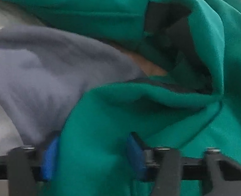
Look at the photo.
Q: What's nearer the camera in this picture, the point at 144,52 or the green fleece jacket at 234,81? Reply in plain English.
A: Looking at the point at 144,52 and the green fleece jacket at 234,81, the camera sits closer to the green fleece jacket at 234,81.
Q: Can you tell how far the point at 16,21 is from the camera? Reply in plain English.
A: Seen from the camera, the point at 16,21 lies at a depth of 0.202 m.
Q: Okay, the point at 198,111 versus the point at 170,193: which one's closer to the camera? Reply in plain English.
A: Comparing the point at 198,111 with the point at 170,193, the nearer to the camera is the point at 170,193.
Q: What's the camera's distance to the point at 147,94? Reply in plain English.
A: The depth of the point at 147,94 is 0.164 m.
